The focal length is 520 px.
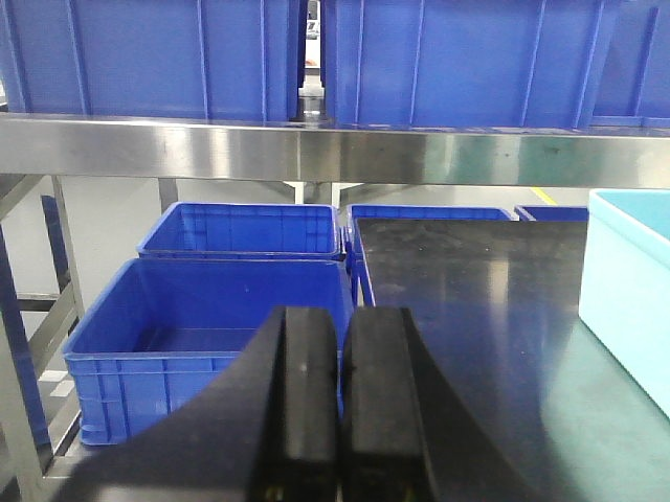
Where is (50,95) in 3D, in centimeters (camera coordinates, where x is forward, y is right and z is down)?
(57.0, -29.9, -14.7)

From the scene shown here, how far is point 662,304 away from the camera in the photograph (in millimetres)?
303

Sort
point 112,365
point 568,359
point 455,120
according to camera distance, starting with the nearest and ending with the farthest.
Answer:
point 568,359 → point 455,120 → point 112,365

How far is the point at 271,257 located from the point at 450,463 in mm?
1035

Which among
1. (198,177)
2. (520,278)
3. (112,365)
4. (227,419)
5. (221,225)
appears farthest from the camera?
(221,225)

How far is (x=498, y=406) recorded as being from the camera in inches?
12.50

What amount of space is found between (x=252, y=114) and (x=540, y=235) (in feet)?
1.15

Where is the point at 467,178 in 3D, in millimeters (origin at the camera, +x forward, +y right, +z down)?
(577, 162, -56)

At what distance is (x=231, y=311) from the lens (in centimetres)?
106.9

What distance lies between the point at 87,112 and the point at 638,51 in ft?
2.33

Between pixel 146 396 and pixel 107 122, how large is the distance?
0.42m

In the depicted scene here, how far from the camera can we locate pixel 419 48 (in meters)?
0.59

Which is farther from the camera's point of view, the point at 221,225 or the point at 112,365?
the point at 221,225

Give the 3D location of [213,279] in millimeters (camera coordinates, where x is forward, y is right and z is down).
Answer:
(1040, -221, 103)

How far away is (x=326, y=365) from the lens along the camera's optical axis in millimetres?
101

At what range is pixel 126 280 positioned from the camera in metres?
0.95

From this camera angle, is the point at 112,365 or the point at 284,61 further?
the point at 112,365

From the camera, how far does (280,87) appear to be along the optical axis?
1.930ft

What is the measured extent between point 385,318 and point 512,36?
57.2cm

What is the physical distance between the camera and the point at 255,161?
1.853ft

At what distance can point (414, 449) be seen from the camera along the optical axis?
75 millimetres

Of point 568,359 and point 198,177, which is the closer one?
point 568,359
